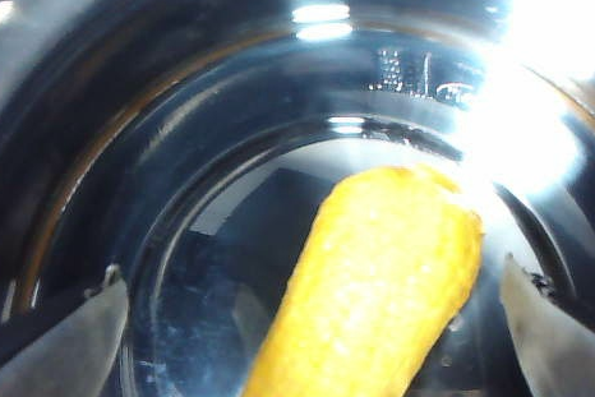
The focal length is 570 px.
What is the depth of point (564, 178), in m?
0.15
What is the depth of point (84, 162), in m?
0.17
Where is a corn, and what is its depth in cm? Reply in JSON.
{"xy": [383, 275], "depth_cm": 12.1}
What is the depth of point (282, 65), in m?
0.17
